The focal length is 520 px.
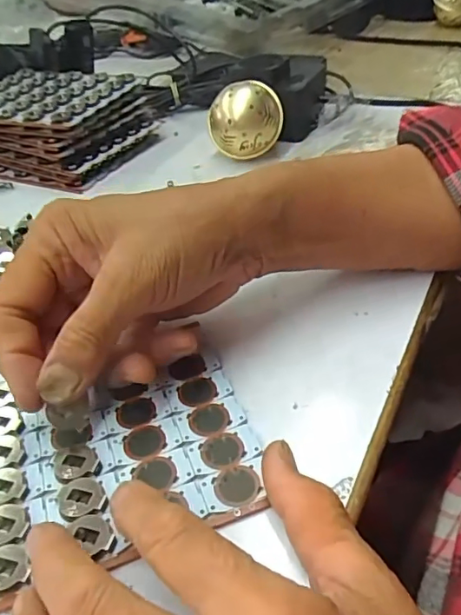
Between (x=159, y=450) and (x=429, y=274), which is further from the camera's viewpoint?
(x=429, y=274)

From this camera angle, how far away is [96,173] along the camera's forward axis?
1.434ft

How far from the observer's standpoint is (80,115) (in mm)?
417

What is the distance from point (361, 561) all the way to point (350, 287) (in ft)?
0.551

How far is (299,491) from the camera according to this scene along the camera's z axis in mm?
181

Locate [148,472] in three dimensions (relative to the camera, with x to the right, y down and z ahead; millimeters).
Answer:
(-34, 69, 213)

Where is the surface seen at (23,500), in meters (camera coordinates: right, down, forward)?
(-0.084, 0.079, 0.207)

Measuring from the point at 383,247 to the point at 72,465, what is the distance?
0.188 m

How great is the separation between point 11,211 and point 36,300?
0.208m

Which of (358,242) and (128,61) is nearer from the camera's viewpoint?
(358,242)

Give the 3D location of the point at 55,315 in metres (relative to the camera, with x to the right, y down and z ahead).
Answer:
(-0.084, 0.004, 0.248)

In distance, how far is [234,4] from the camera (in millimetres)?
590

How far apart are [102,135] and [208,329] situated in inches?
9.59

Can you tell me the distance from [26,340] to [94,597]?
0.392ft

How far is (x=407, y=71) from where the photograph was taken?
57.1 cm

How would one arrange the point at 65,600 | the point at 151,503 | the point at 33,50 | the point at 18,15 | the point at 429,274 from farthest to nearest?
the point at 18,15, the point at 33,50, the point at 429,274, the point at 151,503, the point at 65,600

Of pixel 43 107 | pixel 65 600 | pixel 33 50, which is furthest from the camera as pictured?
pixel 33 50

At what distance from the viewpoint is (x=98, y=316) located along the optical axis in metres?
0.212

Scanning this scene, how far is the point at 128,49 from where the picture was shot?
2.375 ft

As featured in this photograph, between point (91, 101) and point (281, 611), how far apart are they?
41.9 cm

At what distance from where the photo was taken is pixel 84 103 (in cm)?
43.5

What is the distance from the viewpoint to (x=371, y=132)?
1.507 ft
